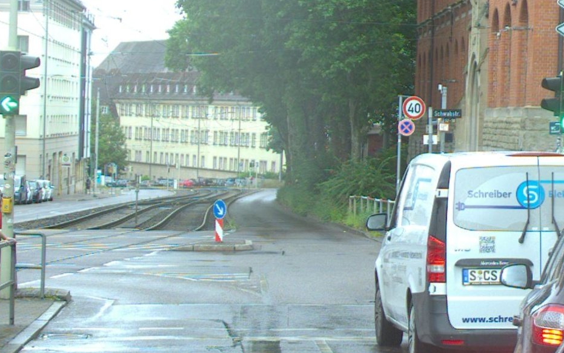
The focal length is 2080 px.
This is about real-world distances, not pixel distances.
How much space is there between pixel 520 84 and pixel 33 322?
3885cm

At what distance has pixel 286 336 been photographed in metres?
21.2

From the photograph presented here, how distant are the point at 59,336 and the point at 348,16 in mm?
54781

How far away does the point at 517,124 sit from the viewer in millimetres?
59224

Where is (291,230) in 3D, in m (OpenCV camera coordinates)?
(0.20, 1.19, 45.67)

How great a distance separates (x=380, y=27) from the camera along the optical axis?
257ft

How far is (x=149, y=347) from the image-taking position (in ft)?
66.2

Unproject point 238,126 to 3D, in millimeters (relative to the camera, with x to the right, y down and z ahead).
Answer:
(-932, -1090, 45476)

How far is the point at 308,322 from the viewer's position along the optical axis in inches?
933

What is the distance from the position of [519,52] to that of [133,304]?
34618 millimetres

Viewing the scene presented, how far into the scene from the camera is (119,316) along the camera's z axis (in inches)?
969

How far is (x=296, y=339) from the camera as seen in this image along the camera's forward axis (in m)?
21.2

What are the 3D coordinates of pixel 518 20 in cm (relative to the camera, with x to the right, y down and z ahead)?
(687, -451, 6026)

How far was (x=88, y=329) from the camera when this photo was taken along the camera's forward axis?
889 inches

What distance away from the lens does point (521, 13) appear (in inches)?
2357
